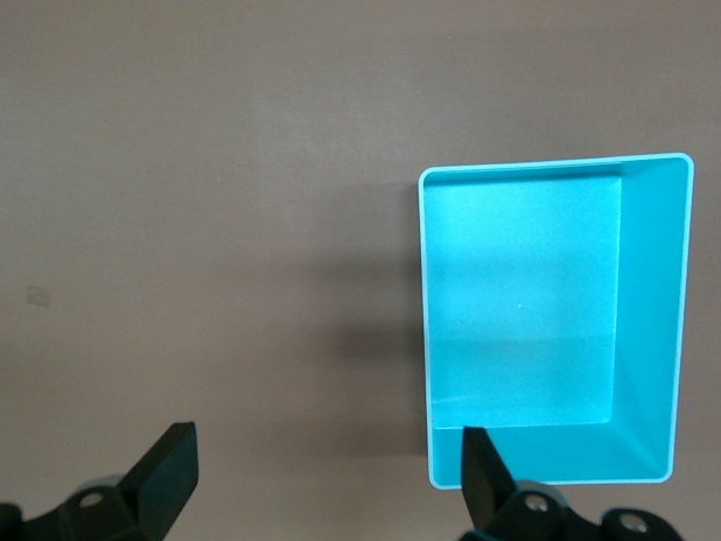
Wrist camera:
| point (667,532) observed depth (cm) | 9 |
| the blue box seen at (652,330) range from camera (cm) | 46 |
| lens-to-point (116,49) distance (cm) | 50 |
| measured depth of point (247,131) (cm) | 50 |
| estimated depth of point (705,370) (cm) | 52 |
| point (382,473) camera distance (cm) | 56 |
| distance from camera to point (167,174) (cm) | 52 |
| measured depth of point (433,379) (cm) | 54 |
